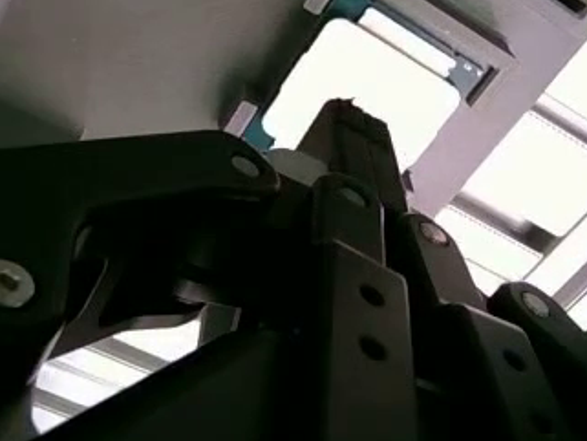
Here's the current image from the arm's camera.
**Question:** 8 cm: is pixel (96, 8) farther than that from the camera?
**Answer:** Yep

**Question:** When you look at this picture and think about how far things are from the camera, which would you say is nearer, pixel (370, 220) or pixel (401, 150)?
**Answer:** pixel (370, 220)

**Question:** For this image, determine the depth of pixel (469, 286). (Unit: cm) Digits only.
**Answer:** 12.0

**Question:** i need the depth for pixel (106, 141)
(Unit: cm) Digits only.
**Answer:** 10.5

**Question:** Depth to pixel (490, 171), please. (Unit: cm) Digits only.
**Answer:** 22.9

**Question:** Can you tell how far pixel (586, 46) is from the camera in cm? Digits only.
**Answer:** 20.5

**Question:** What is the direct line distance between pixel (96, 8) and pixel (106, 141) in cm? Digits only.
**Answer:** 10.1

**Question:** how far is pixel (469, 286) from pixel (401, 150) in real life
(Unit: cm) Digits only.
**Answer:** 8.6

